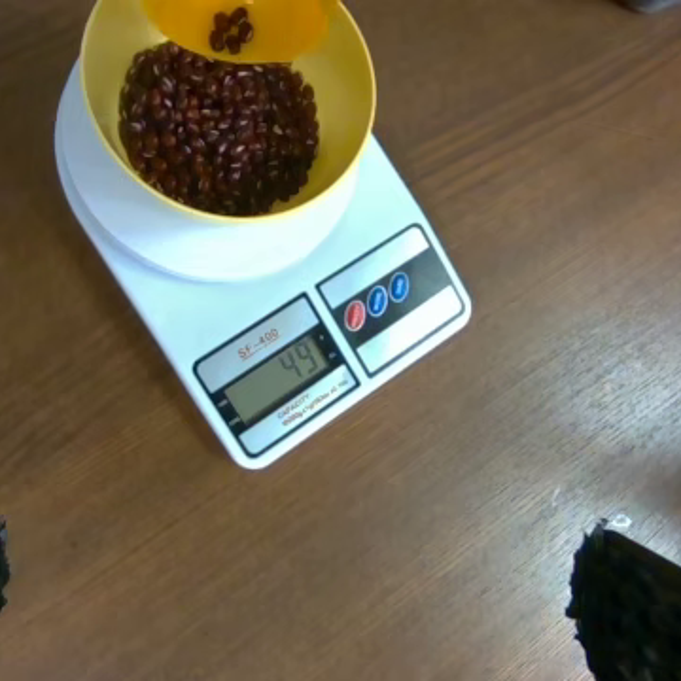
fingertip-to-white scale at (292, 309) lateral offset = left 0.4 cm
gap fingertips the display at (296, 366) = 21.3 cm
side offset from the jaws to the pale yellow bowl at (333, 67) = right 1.5 cm
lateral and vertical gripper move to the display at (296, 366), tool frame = left 0.2 cm, then down 7.4 cm
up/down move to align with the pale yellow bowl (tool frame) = up 6.2 cm
